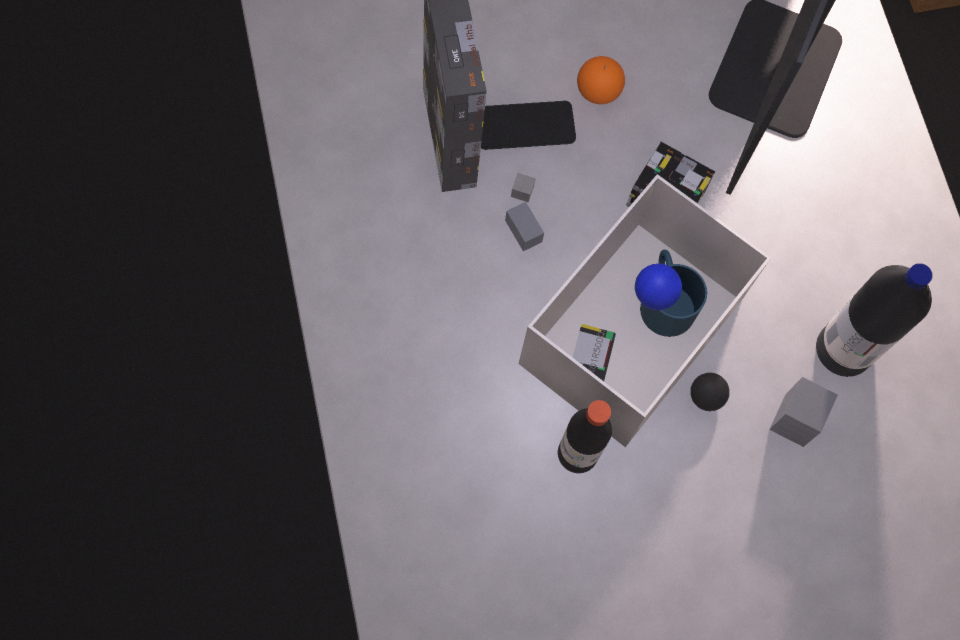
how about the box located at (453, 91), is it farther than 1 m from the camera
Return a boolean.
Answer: True
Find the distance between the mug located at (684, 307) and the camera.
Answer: Roughly 1.94 m
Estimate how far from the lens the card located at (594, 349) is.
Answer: Roughly 1.92 m
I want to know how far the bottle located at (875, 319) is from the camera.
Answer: Roughly 1.72 m
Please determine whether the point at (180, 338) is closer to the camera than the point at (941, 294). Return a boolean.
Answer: False
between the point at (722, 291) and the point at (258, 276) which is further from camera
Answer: The point at (258, 276)
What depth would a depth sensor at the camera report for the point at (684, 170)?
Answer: Roughly 1.94 m
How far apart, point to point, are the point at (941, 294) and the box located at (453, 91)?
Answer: Roughly 0.84 m
